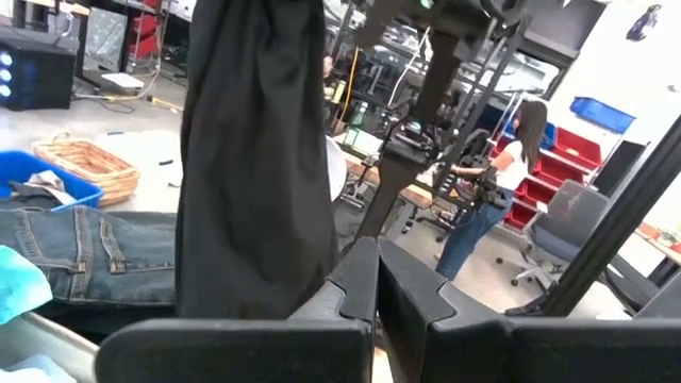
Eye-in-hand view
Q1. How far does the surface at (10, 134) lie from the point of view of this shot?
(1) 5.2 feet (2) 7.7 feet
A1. (2)

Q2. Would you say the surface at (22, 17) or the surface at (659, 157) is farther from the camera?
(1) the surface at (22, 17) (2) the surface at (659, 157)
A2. (1)

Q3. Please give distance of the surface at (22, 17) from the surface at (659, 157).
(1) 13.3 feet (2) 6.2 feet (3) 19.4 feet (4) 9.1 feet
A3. (1)

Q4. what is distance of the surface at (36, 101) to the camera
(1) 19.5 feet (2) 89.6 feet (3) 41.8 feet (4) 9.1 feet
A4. (4)

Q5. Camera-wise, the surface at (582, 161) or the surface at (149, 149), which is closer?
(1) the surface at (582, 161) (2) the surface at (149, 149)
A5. (2)

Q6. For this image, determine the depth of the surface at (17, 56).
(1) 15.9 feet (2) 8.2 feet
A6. (2)

